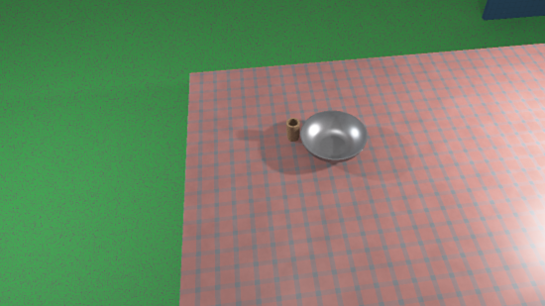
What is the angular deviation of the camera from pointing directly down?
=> 40 degrees.
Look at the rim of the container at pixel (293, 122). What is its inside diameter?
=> 2.4 centimetres.
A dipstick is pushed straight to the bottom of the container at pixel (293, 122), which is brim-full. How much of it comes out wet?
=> 4.5 centimetres.
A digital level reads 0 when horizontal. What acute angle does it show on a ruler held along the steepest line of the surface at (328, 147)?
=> 0 degrees.
